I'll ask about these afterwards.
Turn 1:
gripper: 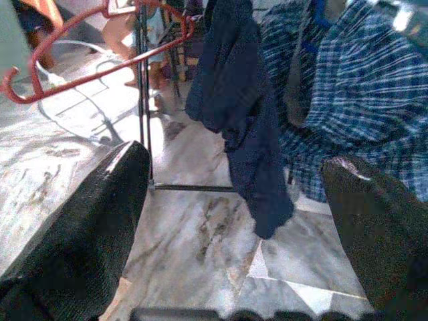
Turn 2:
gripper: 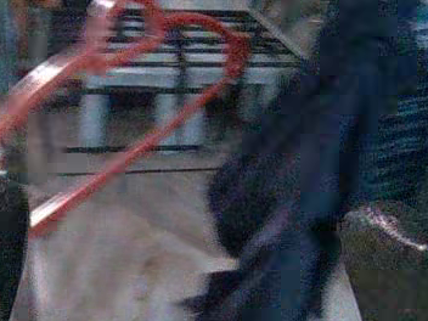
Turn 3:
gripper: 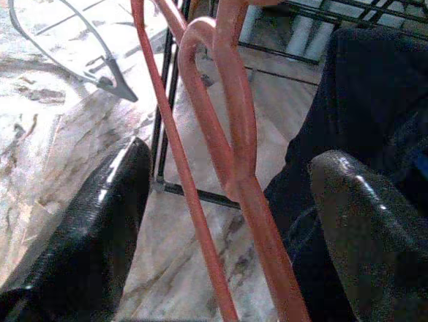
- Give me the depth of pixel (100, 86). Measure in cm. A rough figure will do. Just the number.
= 102
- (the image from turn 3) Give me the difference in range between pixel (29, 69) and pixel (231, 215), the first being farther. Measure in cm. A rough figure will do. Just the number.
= 17
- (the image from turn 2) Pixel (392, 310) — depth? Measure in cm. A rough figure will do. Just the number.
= 9
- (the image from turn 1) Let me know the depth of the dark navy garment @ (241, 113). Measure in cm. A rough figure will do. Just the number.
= 41
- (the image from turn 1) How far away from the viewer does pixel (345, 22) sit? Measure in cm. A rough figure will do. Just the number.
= 38
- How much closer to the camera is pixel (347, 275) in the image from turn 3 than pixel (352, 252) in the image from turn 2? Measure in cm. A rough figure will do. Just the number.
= 2
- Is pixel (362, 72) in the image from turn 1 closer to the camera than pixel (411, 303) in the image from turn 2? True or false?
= False
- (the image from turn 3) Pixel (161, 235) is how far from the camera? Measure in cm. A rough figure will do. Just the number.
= 80
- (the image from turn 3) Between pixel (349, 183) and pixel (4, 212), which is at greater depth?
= pixel (4, 212)
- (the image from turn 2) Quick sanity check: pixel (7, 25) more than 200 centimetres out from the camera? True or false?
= False
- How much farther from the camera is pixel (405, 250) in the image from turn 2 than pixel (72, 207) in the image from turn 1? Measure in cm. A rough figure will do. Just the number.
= 2
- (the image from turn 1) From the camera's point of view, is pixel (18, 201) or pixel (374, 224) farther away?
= pixel (18, 201)
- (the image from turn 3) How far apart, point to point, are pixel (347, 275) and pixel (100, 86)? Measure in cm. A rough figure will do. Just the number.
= 108
